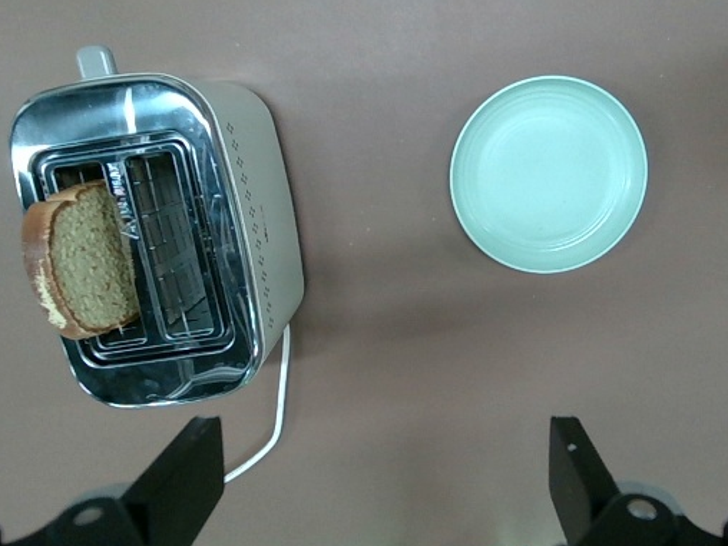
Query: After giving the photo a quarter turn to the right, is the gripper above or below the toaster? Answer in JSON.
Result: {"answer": "below"}
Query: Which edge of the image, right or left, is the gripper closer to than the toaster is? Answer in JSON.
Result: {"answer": "right"}
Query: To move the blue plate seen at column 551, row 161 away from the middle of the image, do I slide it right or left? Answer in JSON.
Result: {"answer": "right"}
